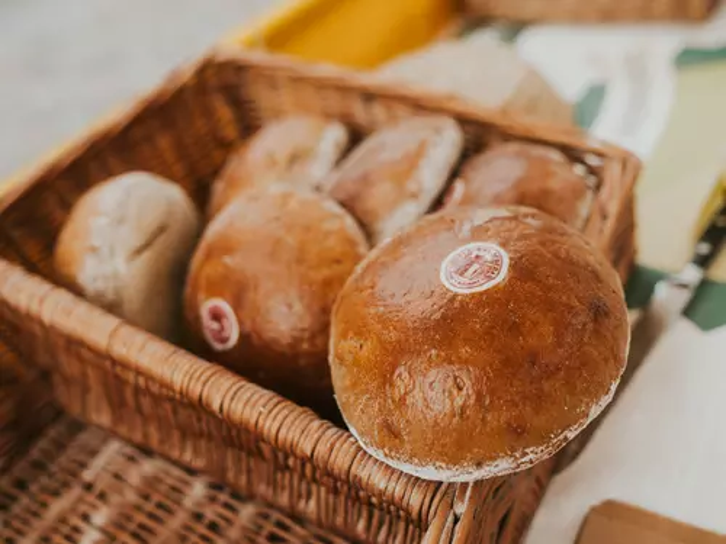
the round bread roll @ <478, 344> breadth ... 13.1cm
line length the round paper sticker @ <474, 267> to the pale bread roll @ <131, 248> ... 21.5cm
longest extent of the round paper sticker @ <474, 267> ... 3.1cm
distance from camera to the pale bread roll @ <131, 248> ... 67.5cm
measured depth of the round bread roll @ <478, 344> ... 52.5cm
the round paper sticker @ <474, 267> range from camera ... 55.0cm
